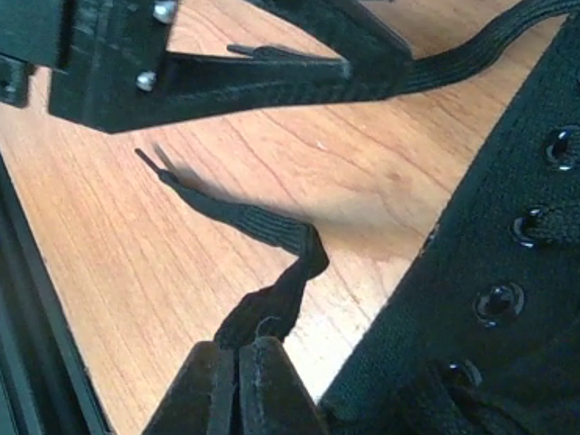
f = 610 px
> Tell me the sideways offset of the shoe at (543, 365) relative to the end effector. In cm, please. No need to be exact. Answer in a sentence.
The left/right gap between the gripper fingers and the shoe at (543, 365) measures 5 centimetres right.
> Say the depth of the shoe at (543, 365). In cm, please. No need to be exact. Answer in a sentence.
Relative to the camera, the shoe at (543, 365) sits at a depth of 10 centimetres.
